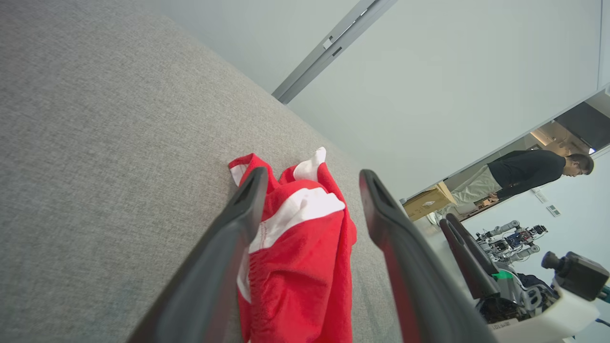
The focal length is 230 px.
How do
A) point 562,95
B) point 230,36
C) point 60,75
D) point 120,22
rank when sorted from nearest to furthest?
1. point 60,75
2. point 120,22
3. point 230,36
4. point 562,95

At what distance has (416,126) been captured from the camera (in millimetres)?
891

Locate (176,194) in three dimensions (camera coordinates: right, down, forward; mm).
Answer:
(-94, 22, 170)

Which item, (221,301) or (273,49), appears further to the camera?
(273,49)

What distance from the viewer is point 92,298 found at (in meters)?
0.111

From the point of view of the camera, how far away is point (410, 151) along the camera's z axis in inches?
38.77

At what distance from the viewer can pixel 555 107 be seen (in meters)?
0.854

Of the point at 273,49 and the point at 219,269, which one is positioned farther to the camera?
the point at 273,49

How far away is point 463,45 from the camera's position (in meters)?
0.678

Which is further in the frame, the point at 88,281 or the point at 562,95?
the point at 562,95

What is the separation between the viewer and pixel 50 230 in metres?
0.110

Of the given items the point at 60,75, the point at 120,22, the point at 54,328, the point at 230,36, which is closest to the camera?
the point at 54,328

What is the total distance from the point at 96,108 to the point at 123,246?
9.9 centimetres

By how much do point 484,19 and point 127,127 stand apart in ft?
2.851

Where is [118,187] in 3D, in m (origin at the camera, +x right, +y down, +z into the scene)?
(-0.117, 0.015, 0.143)

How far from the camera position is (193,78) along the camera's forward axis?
0.256 m

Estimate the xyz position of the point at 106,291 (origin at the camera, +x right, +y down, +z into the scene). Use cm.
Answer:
(-10.3, 6.6, 11.6)

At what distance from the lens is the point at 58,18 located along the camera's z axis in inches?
6.63

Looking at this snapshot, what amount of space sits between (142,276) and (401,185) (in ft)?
3.806

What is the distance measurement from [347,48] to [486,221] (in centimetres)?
334.2

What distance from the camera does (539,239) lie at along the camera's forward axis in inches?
97.30

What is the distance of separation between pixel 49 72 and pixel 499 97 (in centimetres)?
112.5
